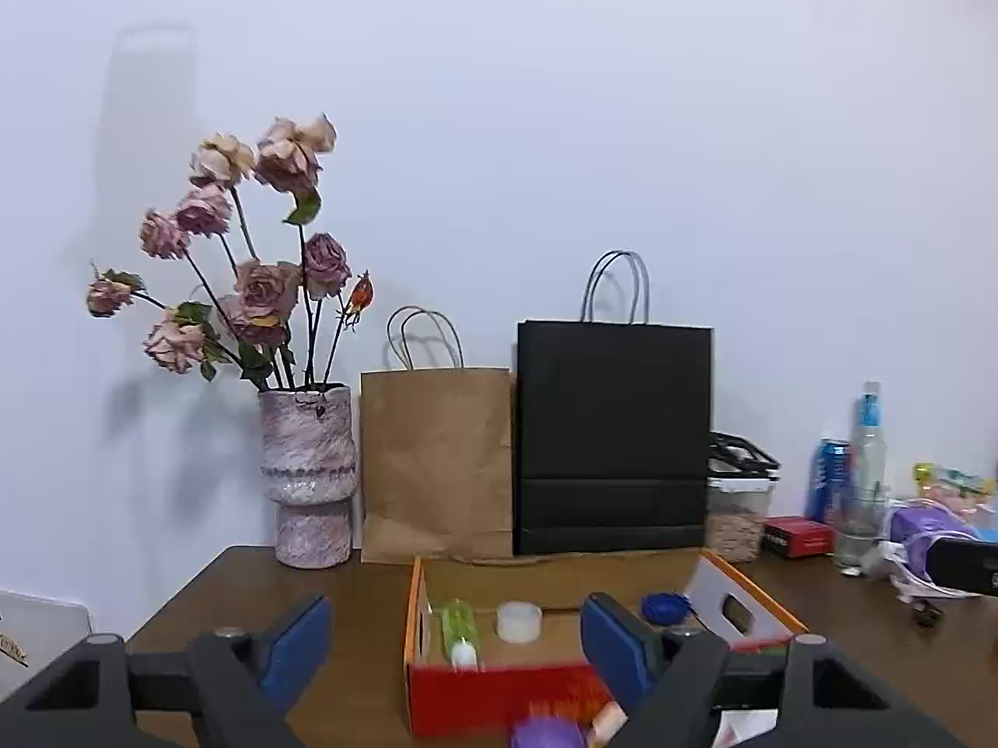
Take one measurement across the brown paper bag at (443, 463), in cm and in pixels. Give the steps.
Physical span ≈ 20.5 cm
Edges: (361, 465), (510, 463)
Apparent span = sqrt((510 - 361)^2 + (465 - 463)^2) = 149 px
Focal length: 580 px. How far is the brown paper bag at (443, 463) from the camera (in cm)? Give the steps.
Depth = focal length * physical span / apparent span = 580 * 20.5 / 149 = 79.8 cm
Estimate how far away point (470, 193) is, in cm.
75.9
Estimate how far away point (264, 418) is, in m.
0.718
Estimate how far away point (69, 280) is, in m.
0.791
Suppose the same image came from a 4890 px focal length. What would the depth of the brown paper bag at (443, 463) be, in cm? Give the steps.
Depth = focal length * physical span / apparent span = 4890 * 20.5 / 149 = 672.8 cm
